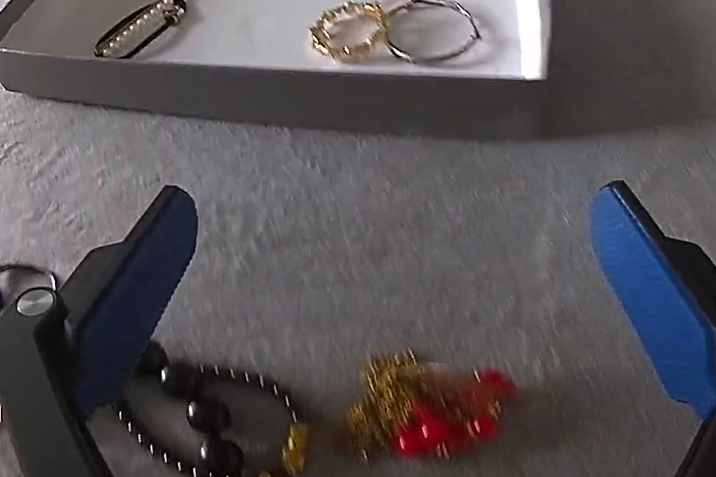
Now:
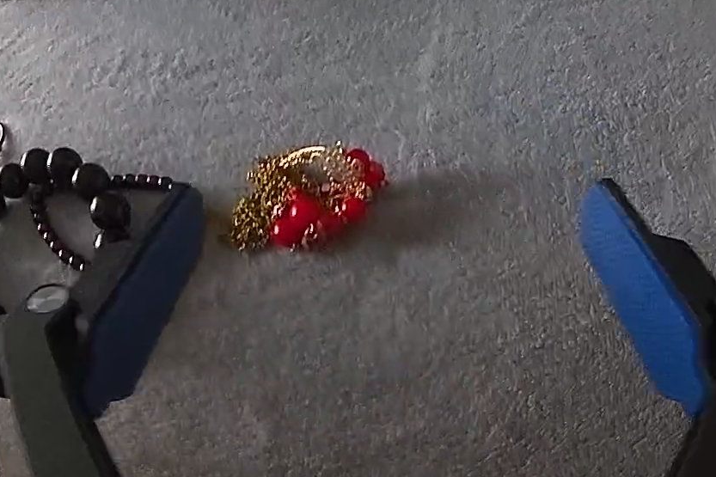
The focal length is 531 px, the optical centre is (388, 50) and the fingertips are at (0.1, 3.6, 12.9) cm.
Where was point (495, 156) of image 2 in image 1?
[617, 355]
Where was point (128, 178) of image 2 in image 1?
[221, 372]
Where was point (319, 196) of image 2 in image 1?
[445, 409]
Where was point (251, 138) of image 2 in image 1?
[359, 334]
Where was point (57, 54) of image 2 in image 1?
[110, 192]
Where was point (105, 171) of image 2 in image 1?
[193, 364]
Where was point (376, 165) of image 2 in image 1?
[507, 380]
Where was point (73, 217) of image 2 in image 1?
[161, 412]
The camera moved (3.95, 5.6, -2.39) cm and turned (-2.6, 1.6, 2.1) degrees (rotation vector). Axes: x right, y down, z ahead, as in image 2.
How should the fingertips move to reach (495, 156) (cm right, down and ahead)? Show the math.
In image 1: (617, 355)
Lens distortion: too large to triangulate
Depth by eye ≈ 17.3 cm
Right of the camera ≈ 3.6 cm
Down from the camera ≈ 3.6 cm
From the fingertips = (right, down, depth) − fingertips = (3.6, 3.6, 17.3) − (0.1, 3.6, 12.9) = (3.5, 0.0, 4.4) cm
If I closed now, would that point be between the fingertips? no
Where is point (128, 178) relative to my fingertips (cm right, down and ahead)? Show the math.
In image 1: (221, 372)
Lens distortion: too large to triangulate
Depth by eye ≈ 17.4 cm
Right of the camera ≈ -9.6 cm
Down from the camera ≈ 4.7 cm
From the fingertips = (right, down, depth) − fingertips = (-9.6, 4.7, 17.4) − (0.1, 3.6, 12.9) = (-9.7, 1.1, 4.5) cm
If I closed now, would that point be between the fingertips? no
